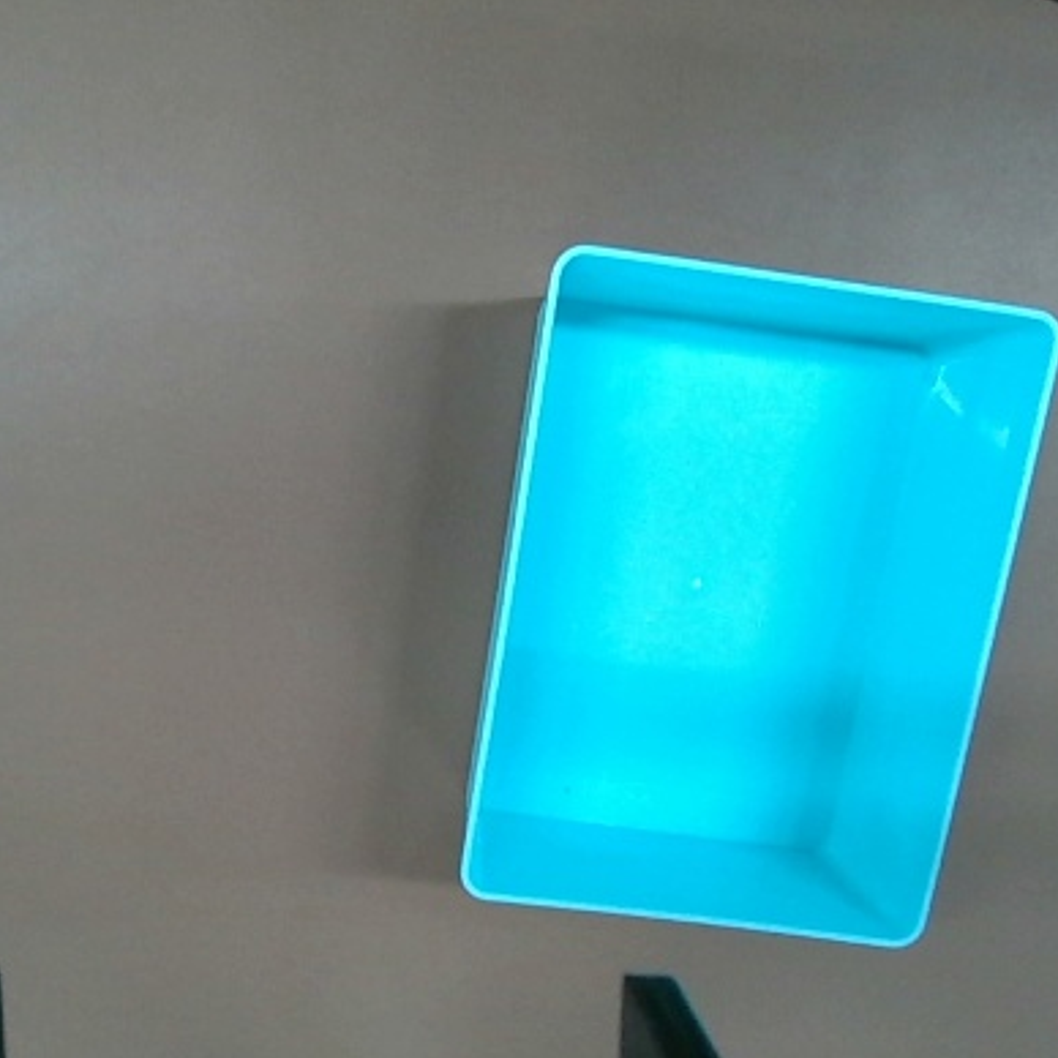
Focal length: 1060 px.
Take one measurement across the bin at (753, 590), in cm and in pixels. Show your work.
True span ~ 25.2 cm
Edge pixels: (507, 566), (994, 641)
Span in pixels = sqrt((994 - 507)**2 + (641 - 566)**2) = 493 px
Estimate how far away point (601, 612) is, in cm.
61.7
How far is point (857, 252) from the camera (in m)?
0.581
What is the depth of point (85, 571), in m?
0.609
